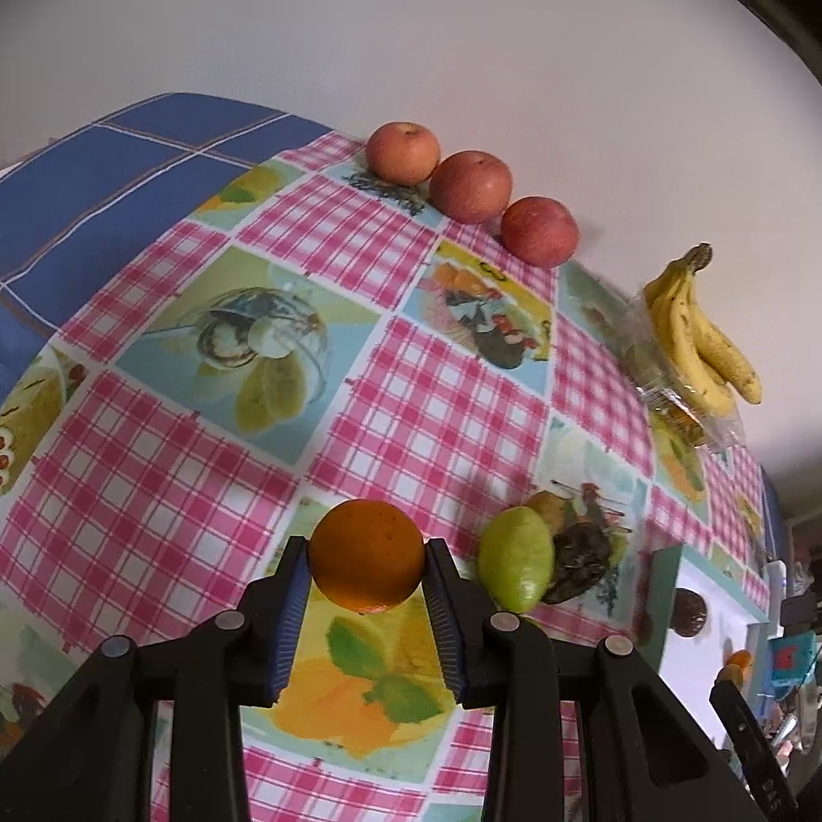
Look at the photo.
1. Is the green fruit located at (515, 552) the wrong answer to 'which is more to the right in this image, the green fruit located at (515, 552) or the small orange located at (367, 552)?'
no
2. Someone told to hand over the left one of the small orange located at (367, 552) and the green fruit located at (515, 552), as seen in this photo, gives the small orange located at (367, 552). Was that wrong?
no
